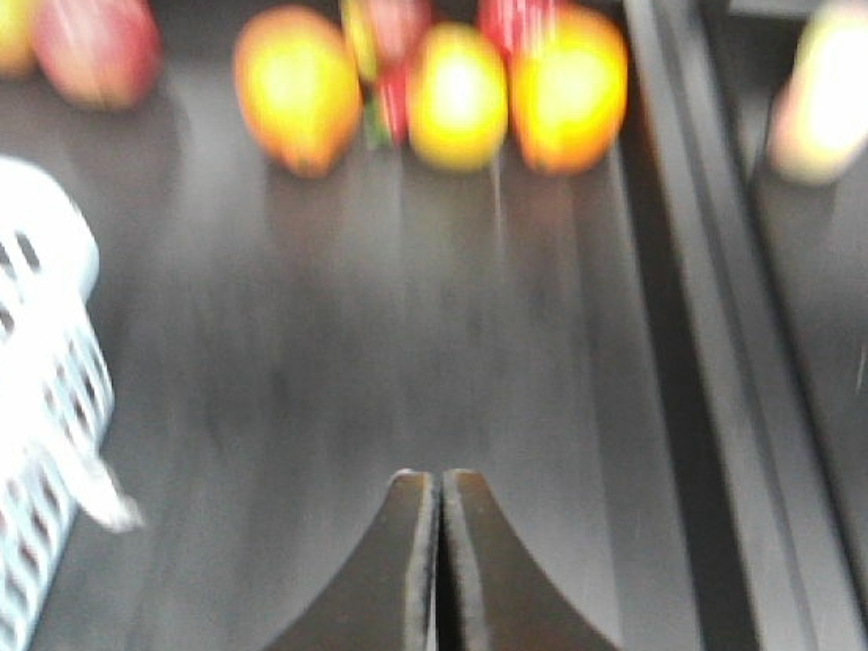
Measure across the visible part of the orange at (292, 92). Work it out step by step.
Physical size ≈ 9.0 cm
Opposite edges: (240, 103), (357, 79)
Size in the image = √((357 - 240)² + (103 - 79)²) = 119 px
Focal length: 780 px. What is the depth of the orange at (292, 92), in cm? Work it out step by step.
Depth = focal length · physical size / size in the image = 780 · 9.0 / 119 = 59.0 cm
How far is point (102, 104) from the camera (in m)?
0.663
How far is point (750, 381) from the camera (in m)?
0.458
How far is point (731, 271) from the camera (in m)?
0.506
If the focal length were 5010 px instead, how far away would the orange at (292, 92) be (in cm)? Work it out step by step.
Depth = focal length · physical size / size in the image = 5010 · 9.0 / 119 = 378.9 cm
